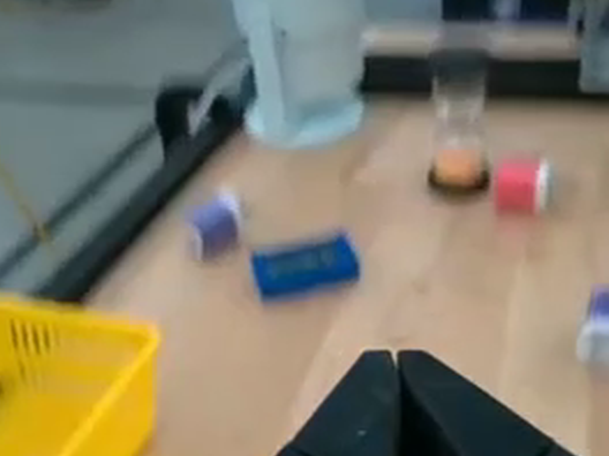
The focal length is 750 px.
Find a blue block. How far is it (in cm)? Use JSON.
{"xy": [301, 268], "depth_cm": 45.0}
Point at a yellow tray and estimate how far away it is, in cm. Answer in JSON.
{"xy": [28, 376], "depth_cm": 39.1}
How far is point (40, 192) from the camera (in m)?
2.315
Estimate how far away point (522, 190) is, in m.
0.492
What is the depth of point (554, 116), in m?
0.610
